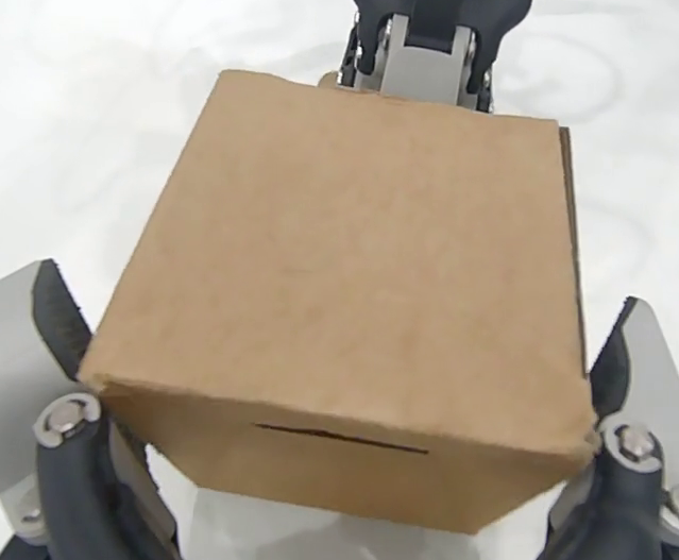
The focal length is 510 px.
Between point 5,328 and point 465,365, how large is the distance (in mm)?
84

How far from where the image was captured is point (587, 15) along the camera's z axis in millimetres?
279

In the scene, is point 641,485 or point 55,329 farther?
point 55,329

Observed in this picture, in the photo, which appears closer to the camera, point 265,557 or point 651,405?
point 651,405

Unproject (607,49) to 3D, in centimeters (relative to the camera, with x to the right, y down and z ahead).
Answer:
(14.4, -12.4, 26.3)

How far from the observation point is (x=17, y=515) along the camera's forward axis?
0.082 meters

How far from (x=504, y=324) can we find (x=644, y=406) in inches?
1.19

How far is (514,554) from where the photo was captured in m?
0.138

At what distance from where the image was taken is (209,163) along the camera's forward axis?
0.109m

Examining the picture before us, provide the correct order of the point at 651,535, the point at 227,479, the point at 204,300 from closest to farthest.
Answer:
the point at 651,535
the point at 204,300
the point at 227,479

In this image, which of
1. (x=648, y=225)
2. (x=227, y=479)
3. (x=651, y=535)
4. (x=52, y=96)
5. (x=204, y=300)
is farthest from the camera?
(x=52, y=96)

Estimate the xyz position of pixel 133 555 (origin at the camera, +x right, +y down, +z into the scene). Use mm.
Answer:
(-28, 37, 68)

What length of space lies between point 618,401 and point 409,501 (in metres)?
0.052

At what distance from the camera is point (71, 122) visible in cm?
22.9

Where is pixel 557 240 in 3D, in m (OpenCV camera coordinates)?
(0.043, -0.008, 0.099)

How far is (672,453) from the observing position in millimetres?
82

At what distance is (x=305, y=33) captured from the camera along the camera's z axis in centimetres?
26.5

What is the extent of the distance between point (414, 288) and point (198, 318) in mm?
38

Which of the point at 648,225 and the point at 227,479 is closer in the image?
the point at 227,479

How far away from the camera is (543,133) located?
0.117 m

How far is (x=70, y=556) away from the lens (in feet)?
0.223

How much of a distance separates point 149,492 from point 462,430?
0.176 feet
